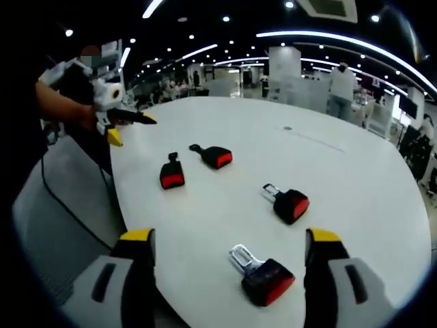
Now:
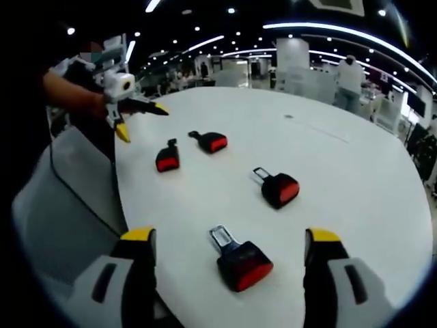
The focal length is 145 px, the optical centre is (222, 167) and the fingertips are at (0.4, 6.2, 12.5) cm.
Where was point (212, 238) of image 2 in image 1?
[232, 259]
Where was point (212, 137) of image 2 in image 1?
[216, 152]
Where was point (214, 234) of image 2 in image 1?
[234, 255]
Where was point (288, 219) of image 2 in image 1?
[300, 234]
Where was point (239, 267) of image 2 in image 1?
[266, 285]
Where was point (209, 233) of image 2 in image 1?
[229, 254]
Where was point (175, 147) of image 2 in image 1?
[178, 162]
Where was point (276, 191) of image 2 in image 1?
[290, 208]
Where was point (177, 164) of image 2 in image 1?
[182, 181]
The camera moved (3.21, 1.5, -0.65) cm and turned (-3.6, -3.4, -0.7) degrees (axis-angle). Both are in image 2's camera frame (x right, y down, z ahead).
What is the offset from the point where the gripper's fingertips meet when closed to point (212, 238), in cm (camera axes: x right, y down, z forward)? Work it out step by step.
Same point in image 1: (232, 259)
Lens distortion: too large to triangulate
Depth by eye ≈ 17.7 cm
Right of the camera ≈ -1.5 cm
Down from the camera ≈ 9.6 cm
From the fingertips = (right, down, depth) - fingertips = (-1.5, 9.6, 17.7) - (0.4, 6.2, 12.5) = (-1.9, 3.4, 5.2) cm
Would the fingertips close on that exact spot? no
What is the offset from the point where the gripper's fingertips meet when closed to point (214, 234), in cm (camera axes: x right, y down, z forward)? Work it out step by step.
Same point in image 1: (234, 255)
Lens distortion: significant, but it mostly cancels in the depth
With the camera's turn undone = (234, 255) rotated by (3.6, 3.4, 0.7) degrees = (241, 244)
Disparity in x = 241 - 214 = 27 px
Pixels from centre = 241 - 222 = 19 px
Depth = (focal length * move right - pixels from centre * move ahead) / disparity = (145 * 3.21 - 19 * (-0.65)) / 27 = (465.45 - (-12.35)) / 27 = 477.8 / 27 = 17.7 cm
Right of the camera ≈ -1.1 cm
Down from the camera ≈ 8.9 cm
From the fingertips = (right, down, depth) - fingertips = (-1.1, 8.9, 17.7) - (0.4, 6.2, 12.5) = (-1.5, 2.7, 5.2) cm
Would the fingertips close on that exact spot? no
